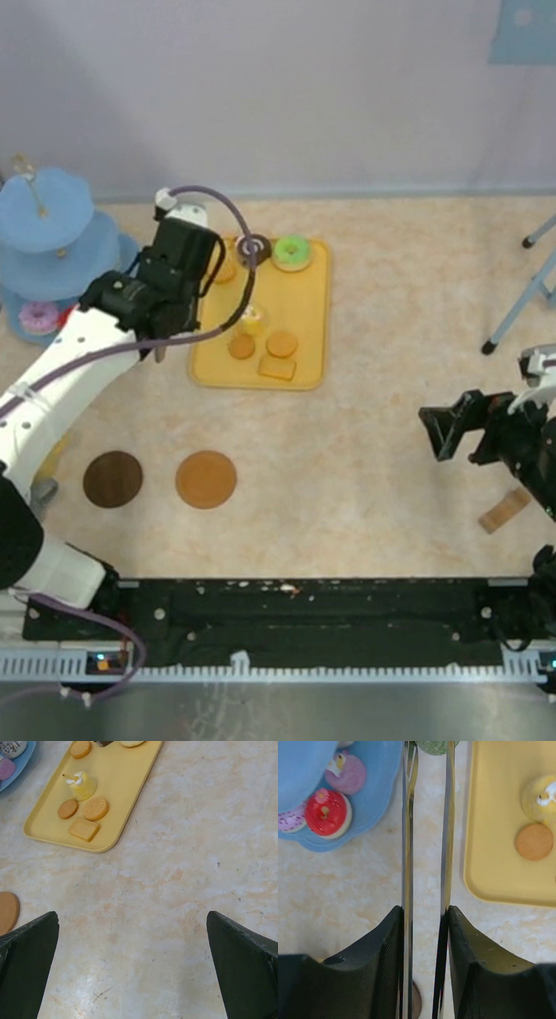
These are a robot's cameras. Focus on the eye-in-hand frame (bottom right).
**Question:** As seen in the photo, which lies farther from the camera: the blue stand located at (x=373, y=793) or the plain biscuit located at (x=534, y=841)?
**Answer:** the blue stand

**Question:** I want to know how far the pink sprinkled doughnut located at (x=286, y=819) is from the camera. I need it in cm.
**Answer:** 35.1 centimeters

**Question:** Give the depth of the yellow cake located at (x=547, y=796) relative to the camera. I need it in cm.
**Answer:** 26.6 centimeters

